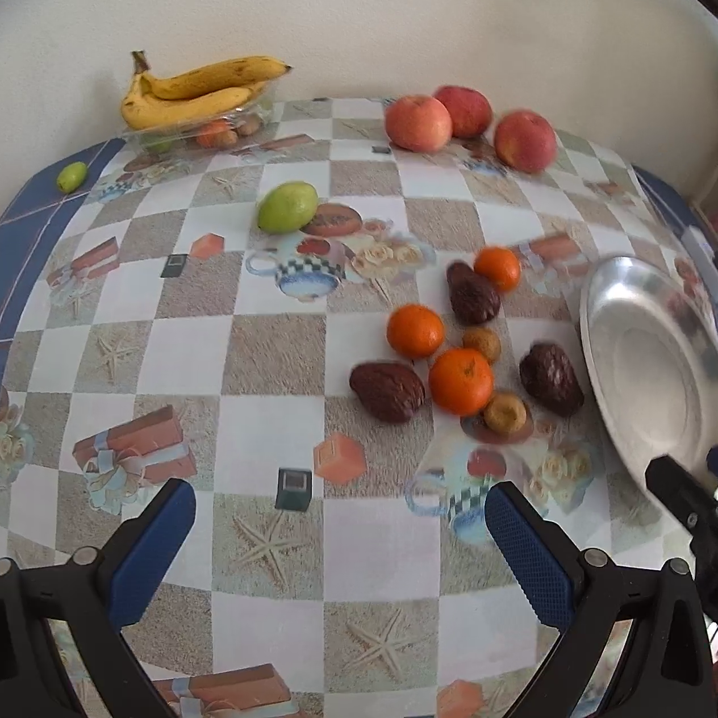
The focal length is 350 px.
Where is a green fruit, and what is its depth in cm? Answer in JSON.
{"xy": [291, 203], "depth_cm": 24.4}
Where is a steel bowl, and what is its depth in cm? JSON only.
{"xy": [635, 378], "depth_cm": 22.0}
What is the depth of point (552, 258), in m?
0.260
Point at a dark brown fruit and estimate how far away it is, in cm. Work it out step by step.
Location: (389, 391)
Edge pixels: (354, 392), (425, 392)
Size in the image = 425 - 354 = 71 px
True size ≈ 4.0 cm
Distance from the camera = focal length * true size / size in the image = 350 * 4.0 / 71 = 19.7 cm
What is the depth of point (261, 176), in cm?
30.2
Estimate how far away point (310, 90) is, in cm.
37.1
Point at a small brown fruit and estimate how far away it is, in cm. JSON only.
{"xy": [484, 339], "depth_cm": 20.7}
